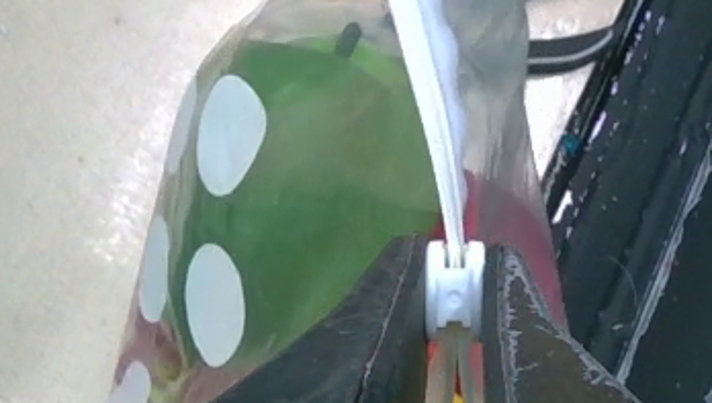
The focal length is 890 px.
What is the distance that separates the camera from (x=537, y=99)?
1.420 feet

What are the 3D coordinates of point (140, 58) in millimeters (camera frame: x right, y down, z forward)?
(-91, -63, 397)

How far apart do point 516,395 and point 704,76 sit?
0.411 meters

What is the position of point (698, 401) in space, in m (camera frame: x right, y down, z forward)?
(0.169, 0.099, 0.424)

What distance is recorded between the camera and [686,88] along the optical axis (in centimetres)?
44.5

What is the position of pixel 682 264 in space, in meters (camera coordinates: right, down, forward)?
(0.164, 0.033, 0.431)

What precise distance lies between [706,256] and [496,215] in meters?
0.325

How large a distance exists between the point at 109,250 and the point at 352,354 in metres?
0.308

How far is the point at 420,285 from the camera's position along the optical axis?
0.123 m

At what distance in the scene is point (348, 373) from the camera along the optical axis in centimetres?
9.1

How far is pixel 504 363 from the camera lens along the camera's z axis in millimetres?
93

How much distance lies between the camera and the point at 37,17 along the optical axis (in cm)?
39.0

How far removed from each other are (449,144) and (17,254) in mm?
284

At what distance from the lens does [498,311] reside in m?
0.109

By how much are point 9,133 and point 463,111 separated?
0.289m

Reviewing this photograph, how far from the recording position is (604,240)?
427mm

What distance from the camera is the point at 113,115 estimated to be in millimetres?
392
